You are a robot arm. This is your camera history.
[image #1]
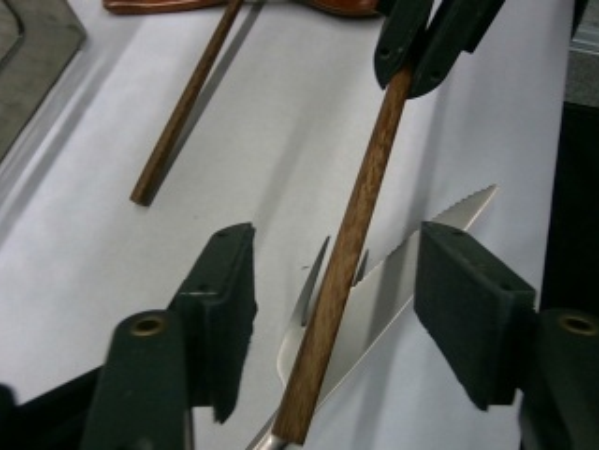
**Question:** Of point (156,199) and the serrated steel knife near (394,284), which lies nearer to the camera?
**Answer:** The serrated steel knife near (394,284)

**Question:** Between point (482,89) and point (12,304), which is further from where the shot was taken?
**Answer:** Point (482,89)

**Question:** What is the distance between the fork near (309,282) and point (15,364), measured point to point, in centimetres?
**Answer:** 12.7 centimeters

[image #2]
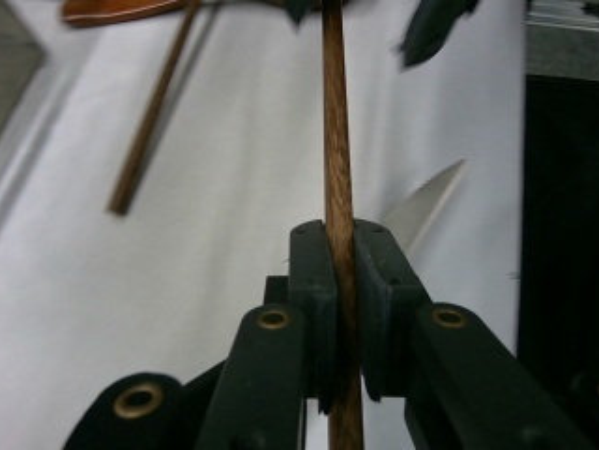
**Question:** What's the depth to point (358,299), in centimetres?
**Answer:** 8.7 centimeters

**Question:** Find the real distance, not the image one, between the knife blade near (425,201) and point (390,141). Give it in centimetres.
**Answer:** 5.3 centimeters

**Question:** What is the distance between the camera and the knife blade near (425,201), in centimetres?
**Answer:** 16.1 centimeters

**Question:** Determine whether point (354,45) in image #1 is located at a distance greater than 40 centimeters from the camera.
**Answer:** No

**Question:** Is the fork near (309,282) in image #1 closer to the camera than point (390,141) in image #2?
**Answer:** Yes

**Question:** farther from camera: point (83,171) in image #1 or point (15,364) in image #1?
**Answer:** Point (83,171) in image #1

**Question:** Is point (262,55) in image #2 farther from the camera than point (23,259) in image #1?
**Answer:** Yes

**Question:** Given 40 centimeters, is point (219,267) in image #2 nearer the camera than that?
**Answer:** Yes

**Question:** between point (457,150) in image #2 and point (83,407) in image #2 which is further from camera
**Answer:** Point (457,150) in image #2

